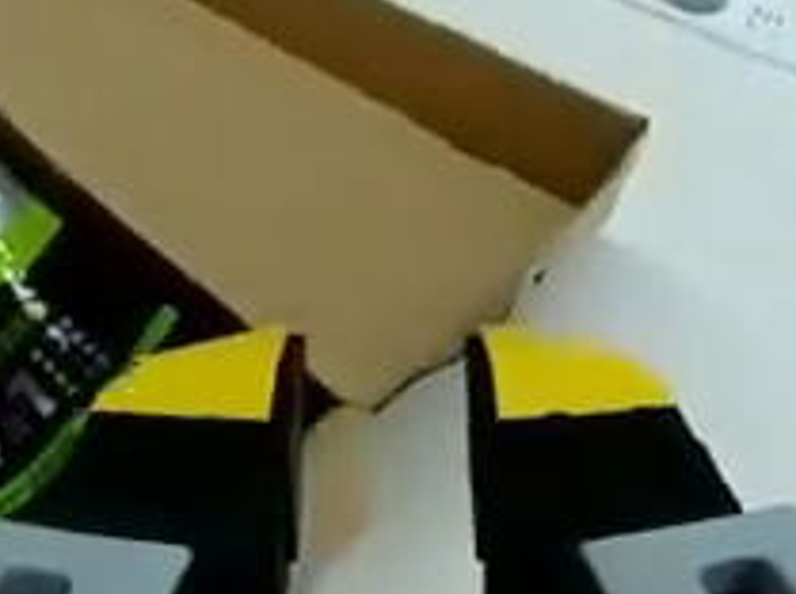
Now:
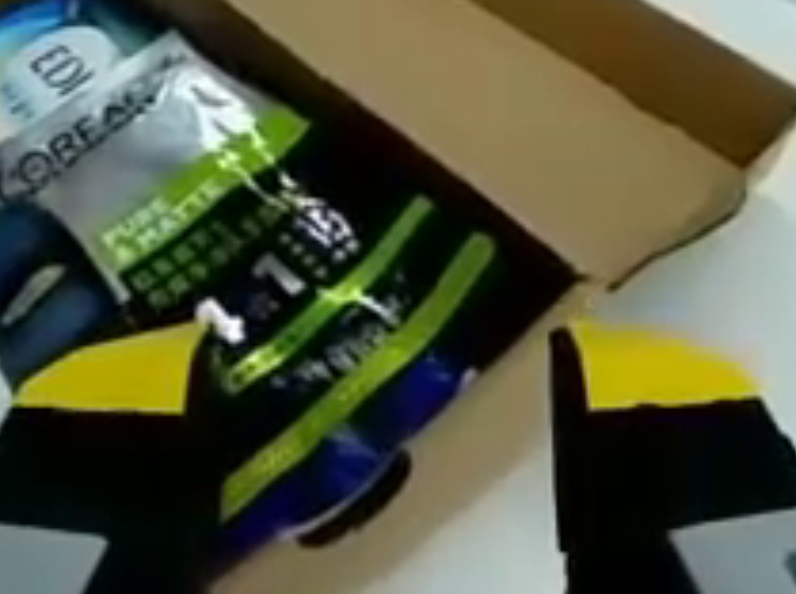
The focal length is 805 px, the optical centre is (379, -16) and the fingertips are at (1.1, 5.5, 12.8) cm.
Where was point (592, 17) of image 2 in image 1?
[405, 56]
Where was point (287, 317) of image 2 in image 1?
[40, 443]
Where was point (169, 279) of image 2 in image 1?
out of view
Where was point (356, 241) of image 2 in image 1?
[105, 356]
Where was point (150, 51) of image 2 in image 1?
out of view
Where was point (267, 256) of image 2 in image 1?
[20, 373]
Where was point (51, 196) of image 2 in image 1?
out of view
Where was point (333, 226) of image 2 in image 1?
[82, 339]
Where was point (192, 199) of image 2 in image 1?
out of view
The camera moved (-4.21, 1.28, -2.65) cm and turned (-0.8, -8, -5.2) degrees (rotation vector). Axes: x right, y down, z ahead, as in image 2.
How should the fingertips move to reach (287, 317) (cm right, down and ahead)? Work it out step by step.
Same point in image 1: (40, 443)
Lens distortion: too large to triangulate
Depth ≈ 19.0 cm
Right of the camera ≈ -2.3 cm
Down from the camera ≈ 8.4 cm
Offset = (right, down, depth) − fingertips = (-2.3, 8.4, 19.0) − (1.1, 5.5, 12.8) = (-3.4, 2.9, 6.2) cm
Between the fingers? no
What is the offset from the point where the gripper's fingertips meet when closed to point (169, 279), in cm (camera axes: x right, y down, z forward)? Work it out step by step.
Same point in image 1: out of view, so can't triangulate
Depth ≈ 20.3 cm
Right of the camera ≈ -5.7 cm
Down from the camera ≈ 8.1 cm
Offset = (right, down, depth) − fingertips = (-5.7, 8.1, 20.3) − (1.1, 5.5, 12.8) = (-6.8, 2.6, 7.5) cm
Between the fingers? no
